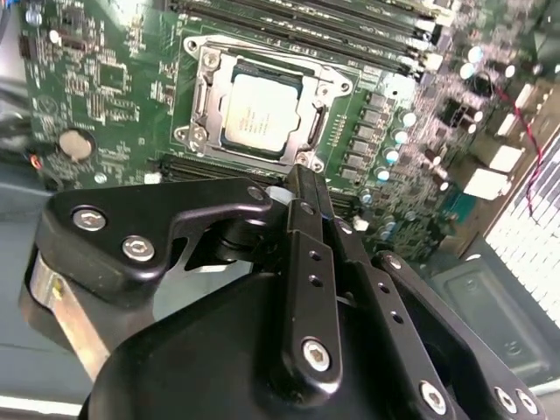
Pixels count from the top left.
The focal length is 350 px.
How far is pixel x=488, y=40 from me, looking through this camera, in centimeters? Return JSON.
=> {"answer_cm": 20.0}
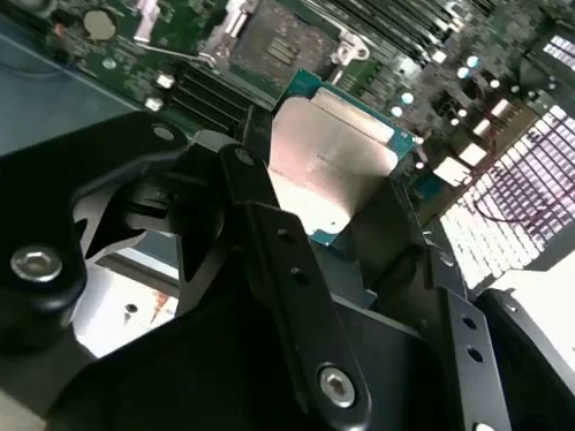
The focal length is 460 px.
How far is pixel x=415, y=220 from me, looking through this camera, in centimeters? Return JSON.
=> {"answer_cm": 13.4}
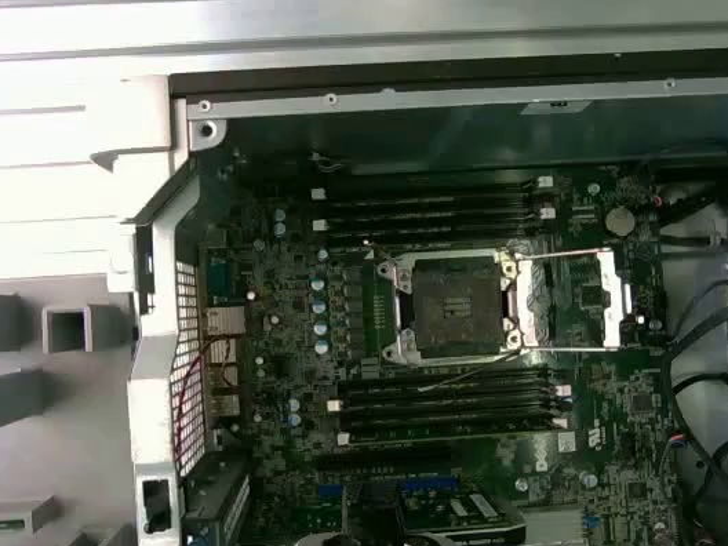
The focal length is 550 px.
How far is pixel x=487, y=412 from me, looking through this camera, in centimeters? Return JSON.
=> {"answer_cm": 36.1}
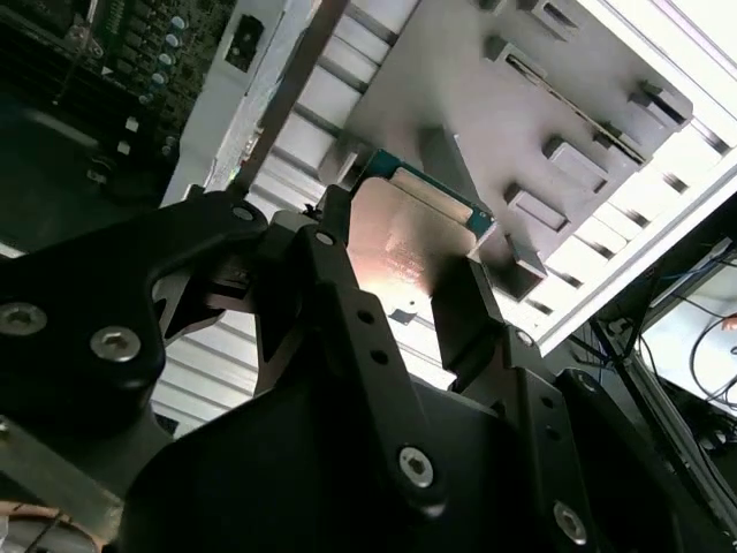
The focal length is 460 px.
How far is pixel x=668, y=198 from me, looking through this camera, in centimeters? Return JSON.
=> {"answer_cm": 38.9}
